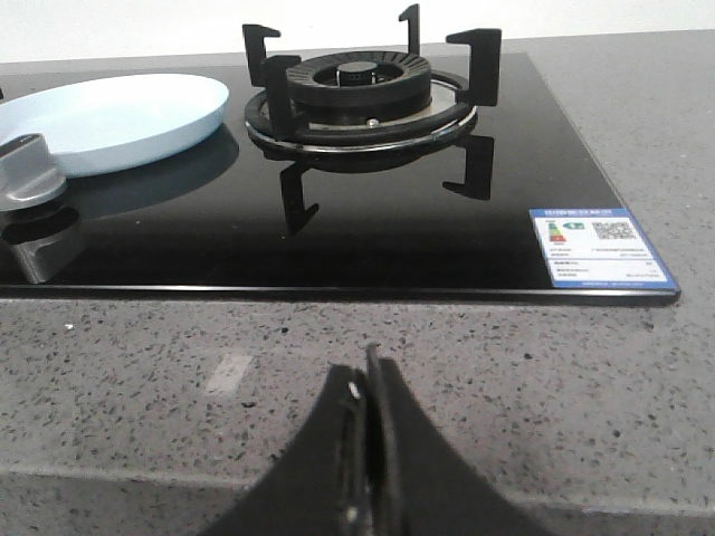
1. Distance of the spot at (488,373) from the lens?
19.2cm.
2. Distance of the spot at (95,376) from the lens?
20.3cm.
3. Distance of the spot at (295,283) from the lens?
23.7cm.
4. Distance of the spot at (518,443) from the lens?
16.7cm.
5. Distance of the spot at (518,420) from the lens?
17.4cm.
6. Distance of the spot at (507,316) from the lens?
21.7cm.
